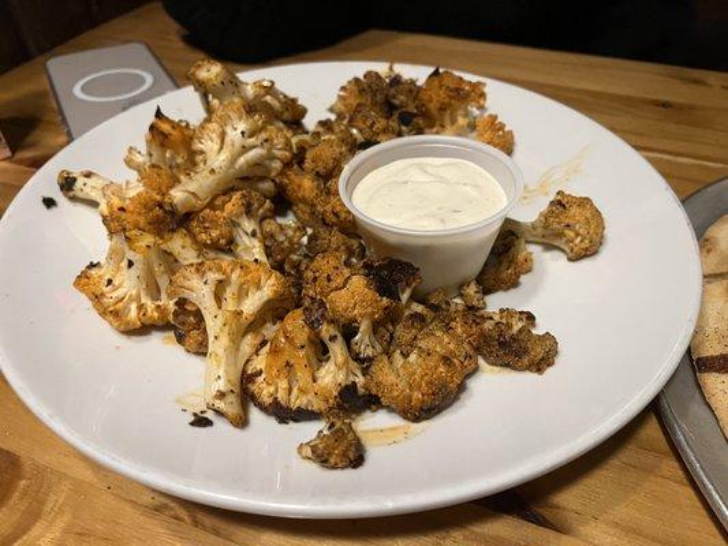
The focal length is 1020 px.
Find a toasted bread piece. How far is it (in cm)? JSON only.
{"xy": [713, 348], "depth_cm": 37.3}
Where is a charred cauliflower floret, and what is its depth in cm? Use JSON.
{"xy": [231, 321], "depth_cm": 36.6}
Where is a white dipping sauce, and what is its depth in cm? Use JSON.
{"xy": [429, 193], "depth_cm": 39.8}
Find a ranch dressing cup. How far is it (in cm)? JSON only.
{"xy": [435, 245], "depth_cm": 37.8}
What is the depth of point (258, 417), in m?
0.352
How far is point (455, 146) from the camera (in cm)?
42.1
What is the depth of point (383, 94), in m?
0.490
